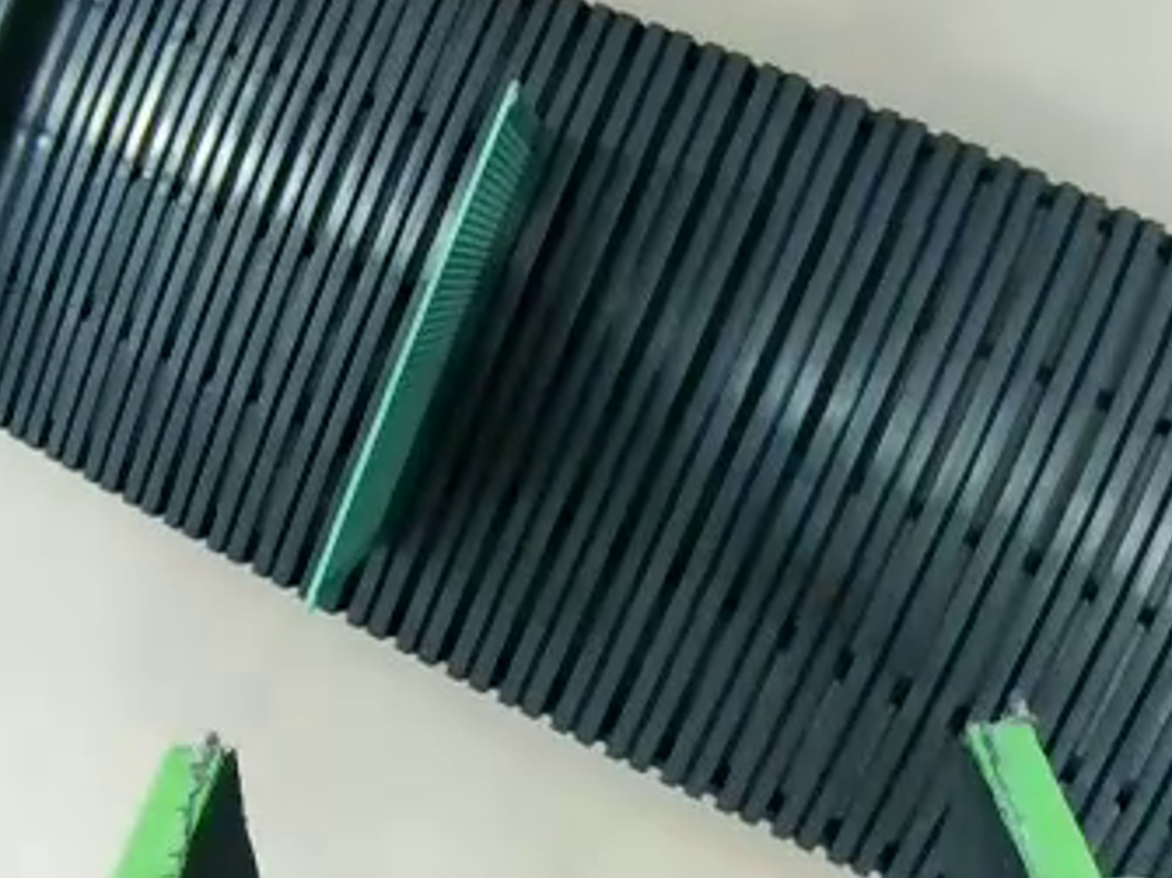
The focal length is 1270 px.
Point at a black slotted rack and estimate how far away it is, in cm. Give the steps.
Location: (855, 442)
Opposite edges: (569, 730), (845, 95)
Size in pixels = √((845 − 569)² + (730 − 95)²) = 692 px
True size ≈ 17.7 cm
Depth = focal length × true size ÷ size in pixels = 1270 × 17.7 ÷ 692 = 32.5 cm
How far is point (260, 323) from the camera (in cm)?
34.1
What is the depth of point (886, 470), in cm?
30.3
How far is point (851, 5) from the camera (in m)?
0.324
